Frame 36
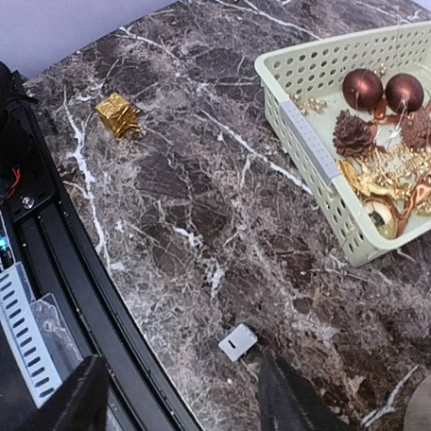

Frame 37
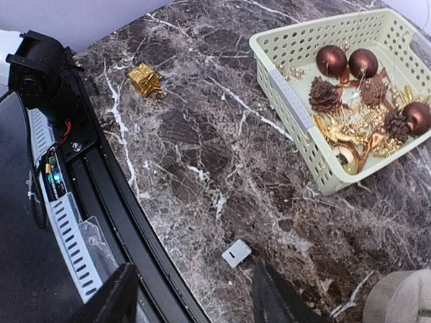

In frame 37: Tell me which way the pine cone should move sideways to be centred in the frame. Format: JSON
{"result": "left"}
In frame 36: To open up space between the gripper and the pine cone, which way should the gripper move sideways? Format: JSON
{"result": "left"}
